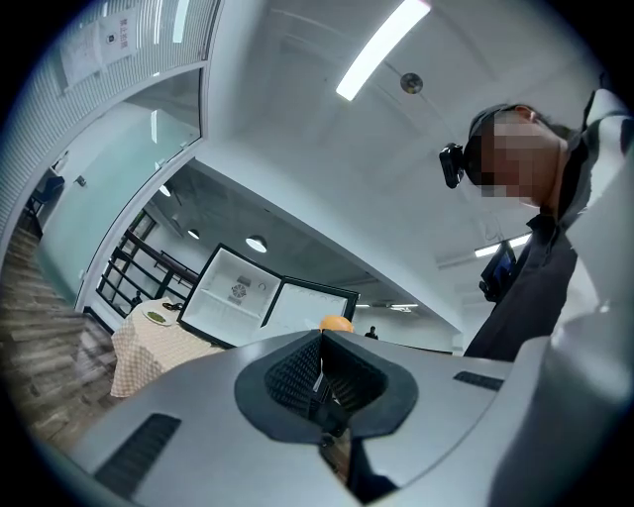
Between the spot at (372,155) and the spot at (387,184), what's closest to the camera?
Answer: The spot at (372,155)
Between the spot at (369,214) and the spot at (232,205), what's closest to the camera?
Answer: The spot at (369,214)
Between the spot at (353,260) and the spot at (194,233), what's closest to the camera?
Answer: The spot at (353,260)
Distance from the spot at (369,214) to the spot at (194,233), in metres? Roughly is fine.
Answer: About 5.7 m
how far away is the spot at (372,155) from the spot at (387,184)
In metres, please. Roughly is fine.
Answer: About 0.6 m
